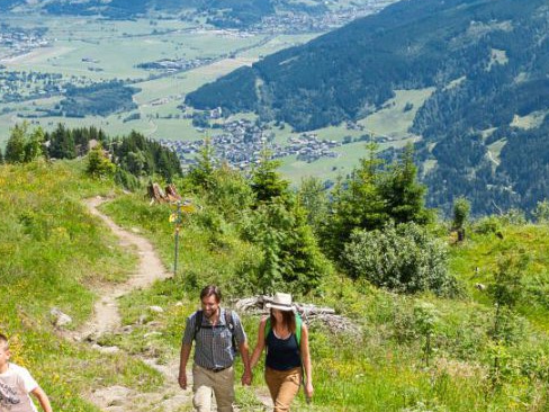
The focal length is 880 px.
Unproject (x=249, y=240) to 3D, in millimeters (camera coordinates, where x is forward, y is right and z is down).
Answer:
(32364, -1056, 1272)

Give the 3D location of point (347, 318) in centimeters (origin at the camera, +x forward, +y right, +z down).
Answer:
(1998, 155, 253)

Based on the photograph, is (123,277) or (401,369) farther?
(123,277)

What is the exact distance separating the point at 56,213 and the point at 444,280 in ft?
42.9

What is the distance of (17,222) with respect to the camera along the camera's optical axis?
25231 mm

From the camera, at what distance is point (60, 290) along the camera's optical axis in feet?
67.0

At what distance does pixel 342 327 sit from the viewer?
1894 centimetres

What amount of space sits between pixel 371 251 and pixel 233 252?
464 centimetres

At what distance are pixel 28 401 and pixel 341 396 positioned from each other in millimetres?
6512

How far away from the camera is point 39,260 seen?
21.9m

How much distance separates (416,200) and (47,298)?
19697mm

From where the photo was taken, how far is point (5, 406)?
762cm

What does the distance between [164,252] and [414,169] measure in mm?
12055

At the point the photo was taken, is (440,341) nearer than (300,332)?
No

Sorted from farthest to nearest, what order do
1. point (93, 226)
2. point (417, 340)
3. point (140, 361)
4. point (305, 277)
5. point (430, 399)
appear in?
point (93, 226) > point (305, 277) > point (417, 340) > point (140, 361) > point (430, 399)

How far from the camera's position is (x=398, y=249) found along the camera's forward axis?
3028 cm

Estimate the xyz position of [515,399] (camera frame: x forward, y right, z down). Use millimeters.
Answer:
(12452, 3252, 2665)

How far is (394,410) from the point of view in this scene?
12341 mm

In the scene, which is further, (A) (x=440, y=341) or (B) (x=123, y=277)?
(B) (x=123, y=277)

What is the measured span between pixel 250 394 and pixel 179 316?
5835 mm

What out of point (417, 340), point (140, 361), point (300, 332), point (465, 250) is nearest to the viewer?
point (300, 332)

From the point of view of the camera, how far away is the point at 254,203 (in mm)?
36459

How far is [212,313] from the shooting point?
1016cm
